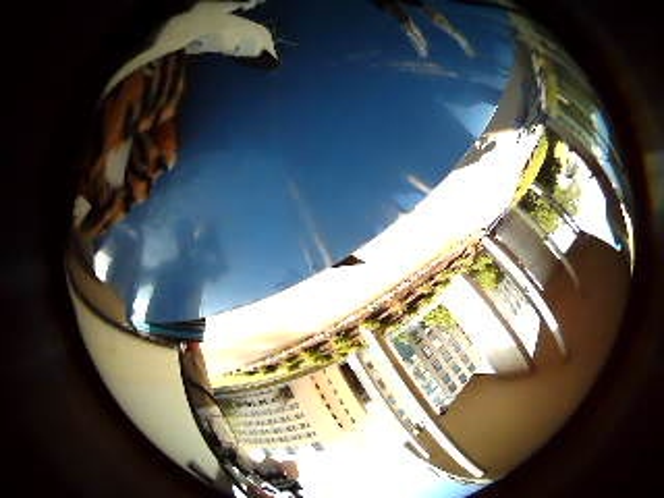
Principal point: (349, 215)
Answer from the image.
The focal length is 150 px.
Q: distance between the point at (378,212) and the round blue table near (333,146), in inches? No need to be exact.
4in

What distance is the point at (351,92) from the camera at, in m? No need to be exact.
0.09m

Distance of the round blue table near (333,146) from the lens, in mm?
109mm

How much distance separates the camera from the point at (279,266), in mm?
171mm

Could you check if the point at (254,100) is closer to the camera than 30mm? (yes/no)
No

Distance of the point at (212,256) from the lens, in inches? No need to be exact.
5in

